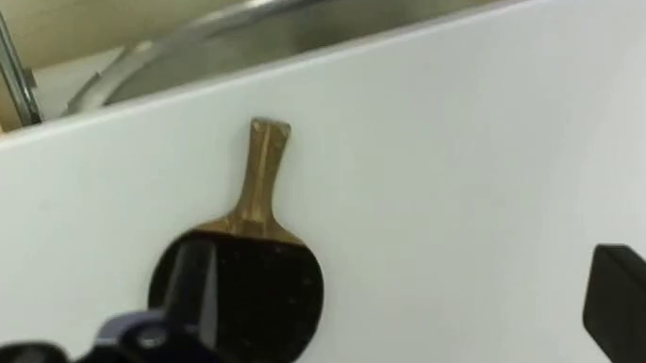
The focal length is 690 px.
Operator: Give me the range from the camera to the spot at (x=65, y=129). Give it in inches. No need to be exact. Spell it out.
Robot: Twenty inches.
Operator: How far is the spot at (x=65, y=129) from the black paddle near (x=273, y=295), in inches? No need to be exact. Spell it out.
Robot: Nine inches.
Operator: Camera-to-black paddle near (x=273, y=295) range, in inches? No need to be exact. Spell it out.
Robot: Twenty-three inches.
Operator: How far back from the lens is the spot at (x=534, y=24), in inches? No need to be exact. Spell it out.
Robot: Twenty-two inches.
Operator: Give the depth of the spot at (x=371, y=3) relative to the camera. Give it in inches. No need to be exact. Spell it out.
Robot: Twenty-five inches.
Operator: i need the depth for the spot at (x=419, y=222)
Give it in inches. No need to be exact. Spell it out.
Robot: Twenty-four inches.
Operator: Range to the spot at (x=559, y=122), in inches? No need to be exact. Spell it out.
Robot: Twenty-three inches.
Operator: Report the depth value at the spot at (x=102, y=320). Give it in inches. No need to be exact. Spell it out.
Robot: Twenty-three inches.
